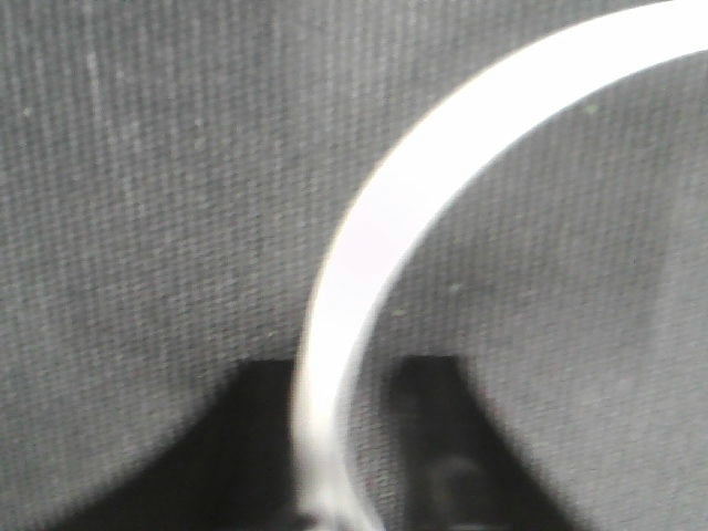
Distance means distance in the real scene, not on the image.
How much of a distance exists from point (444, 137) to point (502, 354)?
50 millimetres

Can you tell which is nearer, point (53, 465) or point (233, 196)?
point (233, 196)

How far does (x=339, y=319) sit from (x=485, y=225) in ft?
0.113

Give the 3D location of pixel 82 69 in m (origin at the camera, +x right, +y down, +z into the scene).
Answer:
(-0.047, -0.031, 0.101)

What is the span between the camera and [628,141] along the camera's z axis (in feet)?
0.337

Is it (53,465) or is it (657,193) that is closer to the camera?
(657,193)

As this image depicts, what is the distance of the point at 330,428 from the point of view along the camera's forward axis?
0.324 feet

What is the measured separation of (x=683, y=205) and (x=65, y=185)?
0.387ft

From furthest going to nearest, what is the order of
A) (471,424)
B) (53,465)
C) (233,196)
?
(53,465), (233,196), (471,424)

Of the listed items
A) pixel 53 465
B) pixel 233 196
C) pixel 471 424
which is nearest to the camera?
pixel 471 424

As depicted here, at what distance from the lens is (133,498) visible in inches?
2.63

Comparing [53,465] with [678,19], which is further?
[53,465]

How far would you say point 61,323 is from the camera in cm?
11.5

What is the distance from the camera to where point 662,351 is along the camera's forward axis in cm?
11.5

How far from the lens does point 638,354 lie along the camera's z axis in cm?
11.5

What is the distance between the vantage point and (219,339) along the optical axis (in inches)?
4.52

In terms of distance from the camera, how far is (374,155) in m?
0.102

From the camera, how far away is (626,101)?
3.96 inches

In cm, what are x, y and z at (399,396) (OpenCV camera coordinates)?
(1.0, 2.8, 9.9)

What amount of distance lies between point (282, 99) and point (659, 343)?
91mm

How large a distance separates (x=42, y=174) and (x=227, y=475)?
0.068 metres

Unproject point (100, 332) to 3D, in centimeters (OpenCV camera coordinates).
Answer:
(-5.1, 1.9, 11.5)

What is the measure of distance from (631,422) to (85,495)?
11.9 centimetres
